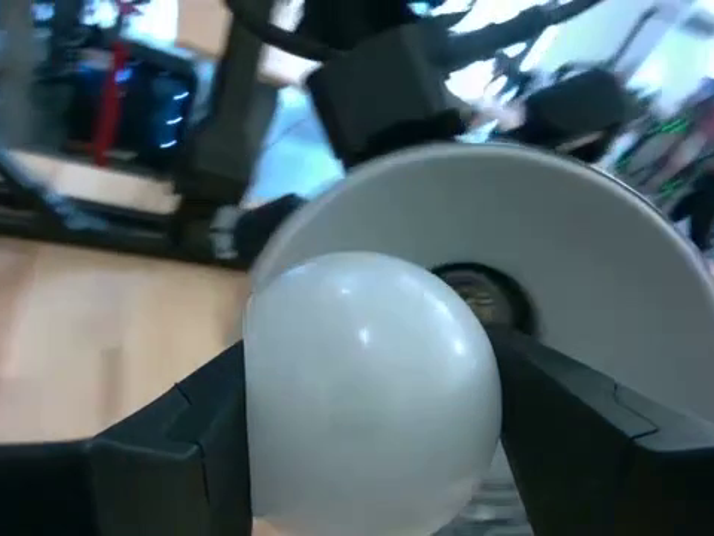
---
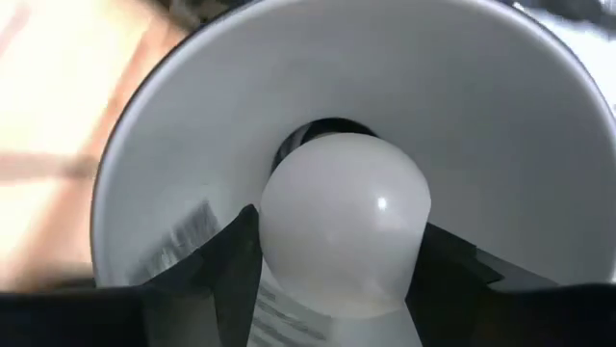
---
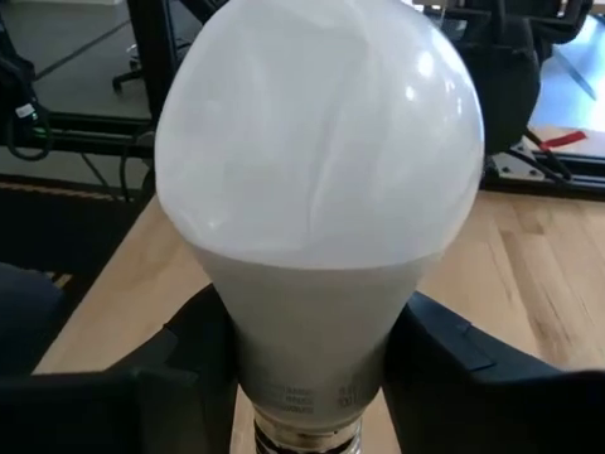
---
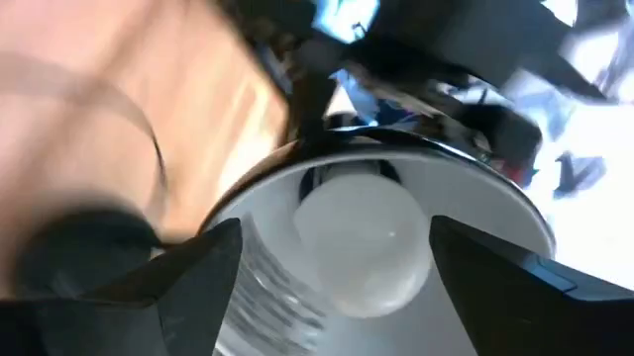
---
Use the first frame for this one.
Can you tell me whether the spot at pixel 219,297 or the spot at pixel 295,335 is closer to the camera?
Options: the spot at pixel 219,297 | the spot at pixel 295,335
the spot at pixel 295,335
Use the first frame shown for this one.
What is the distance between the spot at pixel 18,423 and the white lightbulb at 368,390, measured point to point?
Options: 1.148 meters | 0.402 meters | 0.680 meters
0.402 meters
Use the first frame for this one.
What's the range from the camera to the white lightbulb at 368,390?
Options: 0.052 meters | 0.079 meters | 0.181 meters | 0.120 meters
0.079 meters
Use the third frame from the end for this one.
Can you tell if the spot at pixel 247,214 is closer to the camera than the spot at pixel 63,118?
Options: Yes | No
Yes
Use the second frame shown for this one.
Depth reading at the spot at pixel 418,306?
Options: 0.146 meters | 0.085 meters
0.085 meters
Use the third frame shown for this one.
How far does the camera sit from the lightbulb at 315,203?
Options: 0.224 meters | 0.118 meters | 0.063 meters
0.063 meters
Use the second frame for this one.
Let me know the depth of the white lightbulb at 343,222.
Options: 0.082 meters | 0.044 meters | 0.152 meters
0.082 meters
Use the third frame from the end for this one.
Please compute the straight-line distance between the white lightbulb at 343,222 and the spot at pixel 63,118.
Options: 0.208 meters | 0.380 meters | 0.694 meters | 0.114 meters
0.380 meters
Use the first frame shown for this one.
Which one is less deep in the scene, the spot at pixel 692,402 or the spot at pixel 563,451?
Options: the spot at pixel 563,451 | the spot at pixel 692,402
the spot at pixel 563,451
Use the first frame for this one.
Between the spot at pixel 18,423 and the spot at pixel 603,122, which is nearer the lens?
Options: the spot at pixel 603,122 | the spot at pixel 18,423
the spot at pixel 603,122
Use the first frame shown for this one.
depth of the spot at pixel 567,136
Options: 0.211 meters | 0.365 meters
0.211 meters
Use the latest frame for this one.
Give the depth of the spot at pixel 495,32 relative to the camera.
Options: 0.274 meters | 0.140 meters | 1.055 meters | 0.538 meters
0.140 meters
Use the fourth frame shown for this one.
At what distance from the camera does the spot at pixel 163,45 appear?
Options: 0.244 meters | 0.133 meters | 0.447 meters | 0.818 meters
0.447 meters
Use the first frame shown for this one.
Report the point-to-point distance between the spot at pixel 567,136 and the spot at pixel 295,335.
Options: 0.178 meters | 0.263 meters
0.178 meters
